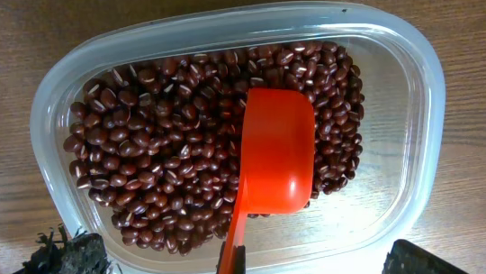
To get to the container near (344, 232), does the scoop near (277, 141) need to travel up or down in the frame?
down
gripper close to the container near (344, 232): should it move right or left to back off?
left
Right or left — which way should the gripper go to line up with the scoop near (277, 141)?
right
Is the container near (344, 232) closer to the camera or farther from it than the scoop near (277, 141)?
farther
